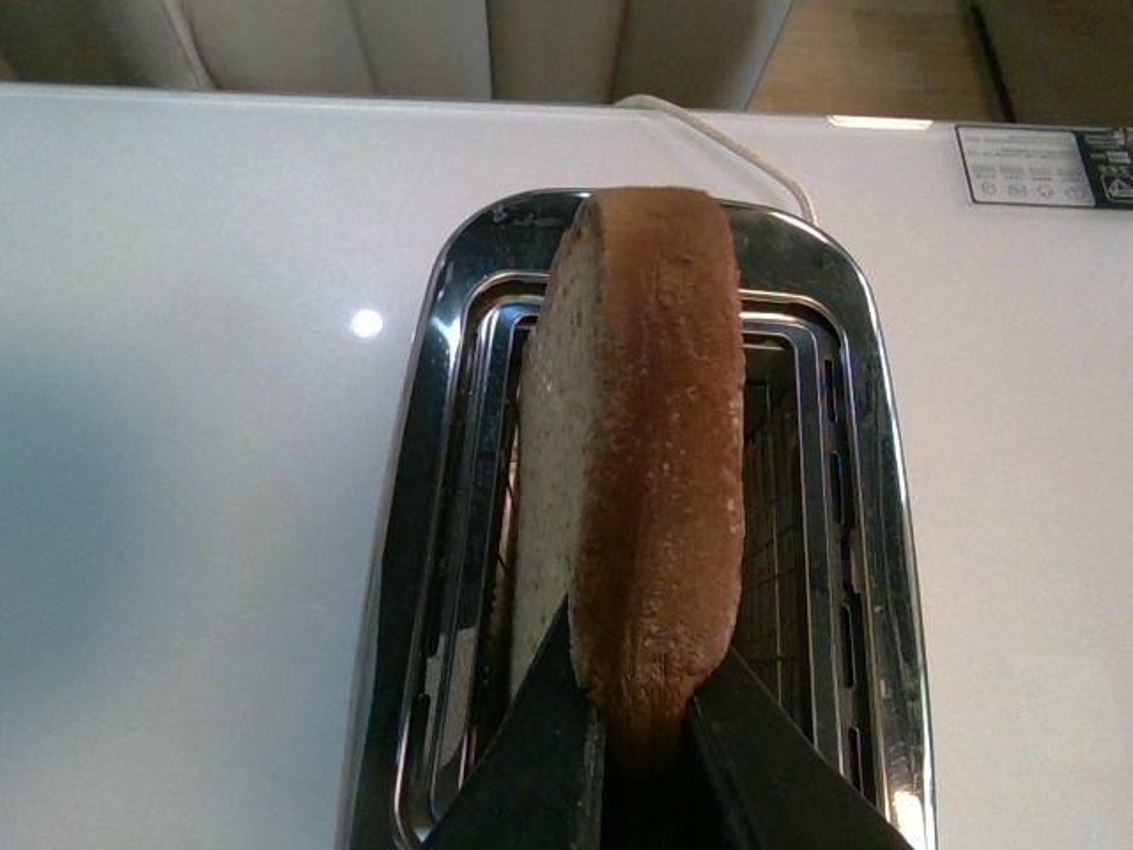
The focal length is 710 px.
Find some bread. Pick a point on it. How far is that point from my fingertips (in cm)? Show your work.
Where the fingertips would meet: pixel (621, 590), depth ≈ 10.0 cm
Bread: pixel (631, 385), depth ≈ 7.5 cm
Ahead = object depth − fingertip depth = 7.5 − 10.0 = -2.5 cm
Right of the fingertips ≈ -0.1 cm
Down from the fingertips ≈ -2.7 cm
Total distance = √(ahead² + right² + down²) = √((-2.5)² + (-0.1)² + (-2.7)²) = 3.7 cm
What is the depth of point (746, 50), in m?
0.627
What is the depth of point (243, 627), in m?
0.373
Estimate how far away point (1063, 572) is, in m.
0.407
